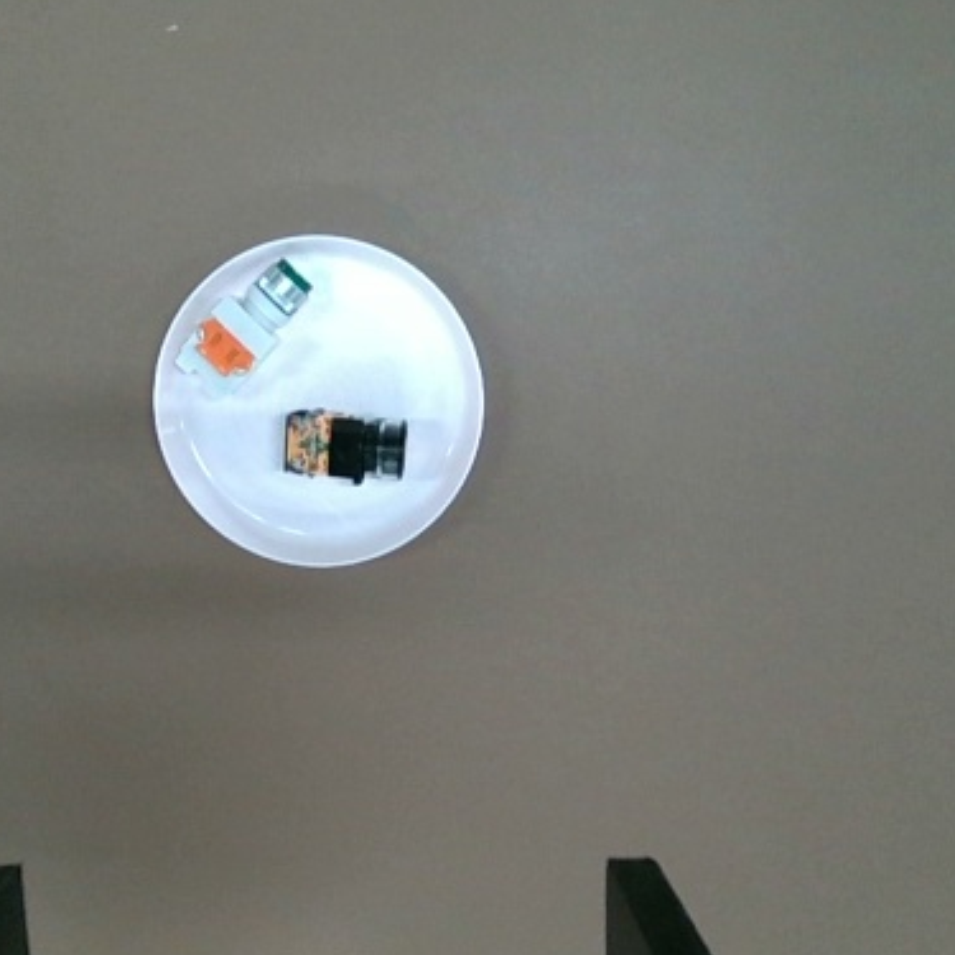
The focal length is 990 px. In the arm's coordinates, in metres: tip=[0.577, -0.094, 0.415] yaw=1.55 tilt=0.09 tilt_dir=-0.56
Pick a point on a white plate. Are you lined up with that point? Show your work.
White plate: pixel (378, 350)
Where the gripper would land: (386, 486)
Offset right in the image: about -0.004 m
Offset up in the image: about 0.078 m
Image right, in the arm's axes = (cos(yaw), sin(yaw)) = (cos(1.55), sin(1.55)) = (0.021, 1.000)
Image up, in the arm's axes = (-sin(yaw), cos(yaw)) = (-1.000, 0.021)
Move = offset right * image right + offset up * image up = -0.004 * (0.021, 1.000) + 0.078 * (-1.000, 0.021) = (-0.078, -0.002) m
Target = tip + move = (0.577, -0.094) + (-0.078, -0.002) = (0.499, -0.096) m
Length of the move = sqrt((-0.078)^2 + (-0.002)^2) = 0.078 m
Lined up (within 0.02 m)? 0.078 >= 0.02, so no
